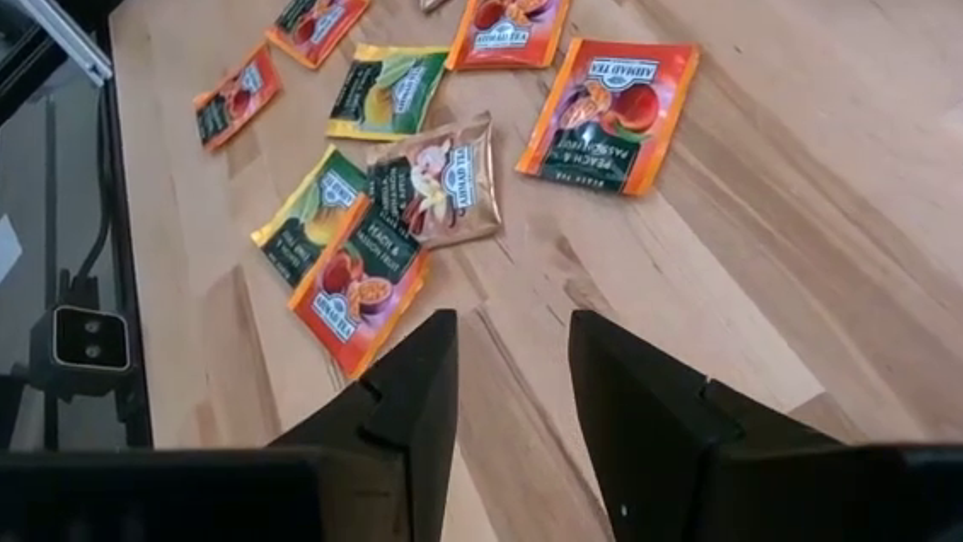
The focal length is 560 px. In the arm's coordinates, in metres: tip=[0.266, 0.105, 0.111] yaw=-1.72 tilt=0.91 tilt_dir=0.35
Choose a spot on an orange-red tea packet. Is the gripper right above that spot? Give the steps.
Orange-red tea packet: pixel (602, 135)
Where the gripper would land: (671, 398)
Gap right in the image ≈ -0.013 m
Gap up in the image ≈ 0.116 m
Image right, in the arm's axes = (cos(yaw), sin(yaw)) = (cos(-1.72), sin(-1.72)) = (-0.149, -0.989)
Image up, in the arm's axes = (-sin(yaw), cos(yaw)) = (0.989, -0.149)
Move = gap right × image right + gap up × image up = -0.013 × (-0.149, -0.989) + 0.116 × (0.989, -0.149) = (0.117, -0.004) m
New position = tip + move = (0.266, 0.105) + (0.117, -0.004) = (0.383, 0.101) m
Length of the move = √(0.117² + (-0.004)²) = 0.117 m
Lined up (within 0.02 m)? 0.117 ≥ 0.02, so no
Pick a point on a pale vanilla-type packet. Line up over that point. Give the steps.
Pale vanilla-type packet: pixel (432, 169)
Where the gripper would land: (671, 398)
Gap right in the image ≈ -0.102 m
Gap up in the image ≈ 0.120 m
Image right, in the arm's axes = (cos(yaw), sin(yaw)) = (cos(-1.72), sin(-1.72)) = (-0.149, -0.989)
Image up, in the arm's axes = (-sin(yaw), cos(yaw)) = (0.989, -0.149)
Move = gap right × image right + gap up × image up = -0.102 × (-0.149, -0.989) + 0.120 × (0.989, -0.149) = (0.134, 0.083) m
New position = tip + move = (0.266, 0.105) + (0.134, 0.083) = (0.400, 0.188) m
Length of the move = √(0.134² + 0.083²) = 0.158 m
Lined up to begin with (within 0.02 m)? 0.158 ≥ 0.02, so no
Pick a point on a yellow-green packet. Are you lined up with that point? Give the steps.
Yellow-green packet: pixel (307, 224)
Where the gripper would land: (671, 398)
Gap right in the image ≈ -0.188 m
Gap up in the image ≈ 0.109 m
Image right, in the arm's axes = (cos(yaw), sin(yaw)) = (cos(-1.72), sin(-1.72)) = (-0.149, -0.989)
Image up, in the arm's axes = (-sin(yaw), cos(yaw)) = (0.989, -0.149)
Move = gap right × image right + gap up × image up = -0.188 × (-0.149, -0.989) + 0.109 × (0.989, -0.149) = (0.136, 0.170) m
New position = tip + move = (0.266, 0.105) + (0.136, 0.170) = (0.402, 0.275) m
Length of the move = √(0.136² + 0.170²) = 0.218 m
Lined up (within 0.02 m)? 0.218 ≥ 0.02, so no
